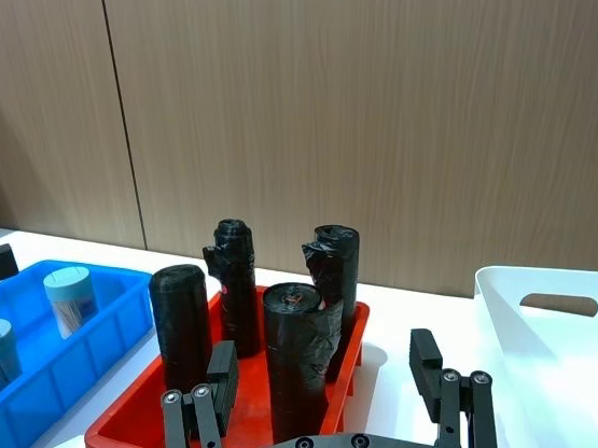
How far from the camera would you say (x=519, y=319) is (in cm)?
45.6

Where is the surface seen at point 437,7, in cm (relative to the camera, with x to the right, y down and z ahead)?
(16.1, -25.1, 47.8)

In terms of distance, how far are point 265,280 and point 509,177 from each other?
1.245ft

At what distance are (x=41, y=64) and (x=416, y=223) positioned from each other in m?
0.652

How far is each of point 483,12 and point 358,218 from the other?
300mm

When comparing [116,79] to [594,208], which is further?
[116,79]

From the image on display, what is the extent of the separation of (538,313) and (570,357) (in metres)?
0.059

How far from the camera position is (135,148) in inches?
27.61

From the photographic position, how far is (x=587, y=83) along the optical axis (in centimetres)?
45.3

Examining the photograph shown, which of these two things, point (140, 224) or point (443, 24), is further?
point (140, 224)

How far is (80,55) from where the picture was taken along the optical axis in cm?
67.0

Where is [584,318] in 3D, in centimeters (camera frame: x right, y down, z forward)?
(30.4, 10.0, 43.9)

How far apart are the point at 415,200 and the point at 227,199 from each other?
290 millimetres

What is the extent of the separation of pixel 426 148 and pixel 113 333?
437 millimetres

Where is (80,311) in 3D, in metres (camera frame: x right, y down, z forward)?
(-0.261, 0.105, 0.516)

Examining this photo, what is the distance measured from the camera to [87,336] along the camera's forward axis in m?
0.445

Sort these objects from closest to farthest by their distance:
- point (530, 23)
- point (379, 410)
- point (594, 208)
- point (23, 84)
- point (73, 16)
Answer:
point (379, 410) < point (530, 23) < point (594, 208) < point (73, 16) < point (23, 84)

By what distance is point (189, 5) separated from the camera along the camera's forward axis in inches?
22.94

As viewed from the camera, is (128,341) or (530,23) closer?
(530,23)

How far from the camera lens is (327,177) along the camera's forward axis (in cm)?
60.5

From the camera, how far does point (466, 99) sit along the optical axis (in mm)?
504

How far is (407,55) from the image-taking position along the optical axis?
0.508 meters

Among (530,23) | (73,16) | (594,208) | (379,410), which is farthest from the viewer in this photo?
(73,16)
